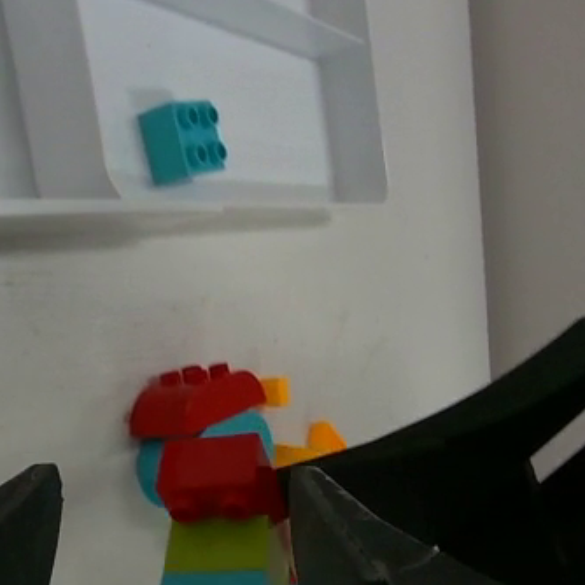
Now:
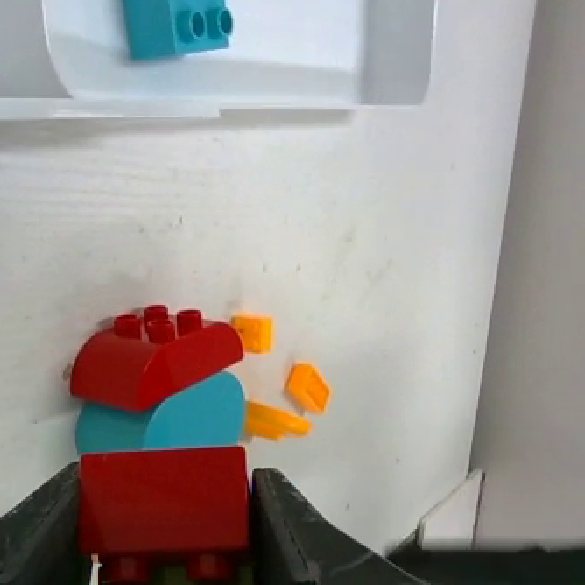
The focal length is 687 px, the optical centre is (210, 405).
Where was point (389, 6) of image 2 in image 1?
[347, 133]
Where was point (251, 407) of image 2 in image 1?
[278, 449]
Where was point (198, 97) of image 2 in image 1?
[207, 208]
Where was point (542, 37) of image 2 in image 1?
[488, 151]
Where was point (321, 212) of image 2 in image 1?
[316, 295]
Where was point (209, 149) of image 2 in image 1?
[219, 247]
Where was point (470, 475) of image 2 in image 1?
hidden
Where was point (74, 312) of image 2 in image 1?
[128, 371]
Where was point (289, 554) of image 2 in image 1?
on the gripper
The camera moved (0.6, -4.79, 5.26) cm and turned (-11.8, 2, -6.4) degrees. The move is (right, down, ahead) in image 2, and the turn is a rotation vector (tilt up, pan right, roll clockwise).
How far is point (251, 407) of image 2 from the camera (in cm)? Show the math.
Same point in image 1: (278, 449)
Lens distortion: small
Without the rotation = (278, 449) rotated by (11.8, -2, 6.4) degrees = (257, 313)
Parallax in y = 313 - 407 = -94 px
Pixels from centre = 313 - 405 = -92 px
Depth = (focal length * move down - pixels from centre * move ahead) / parallax = (687 * (-4.79) - (-92) * 5.26) / (-94) = (-3290.73 - (-483.92)) / (-94) = -2806.81 / (-94) = 29.9 cm
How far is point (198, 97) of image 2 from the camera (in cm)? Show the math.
Same point in image 1: (207, 208)
Lens distortion: small
Without the rotation = (207, 208) rotated by (11.8, -2, 6.4) degrees = (214, 43)
Parallax in y = 43 - 97 = -54 px
Pixels from centre = 43 - 405 = -362 px
Depth = (focal length * move down - pixels from centre * move ahead) / parallax = (687 * (-4.79) - (-362) * 5.26) / (-54) = (-3290.73 - (-1904.12)) / (-54) = -1386.61 / (-54) = 25.7 cm
